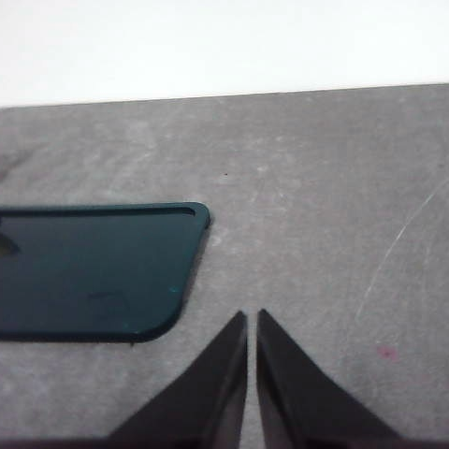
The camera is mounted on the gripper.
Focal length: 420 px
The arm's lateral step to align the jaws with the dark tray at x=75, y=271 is 13.9 centimeters to the left.
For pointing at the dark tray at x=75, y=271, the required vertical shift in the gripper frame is down.
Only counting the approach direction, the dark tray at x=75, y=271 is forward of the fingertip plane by 19.5 centimeters.
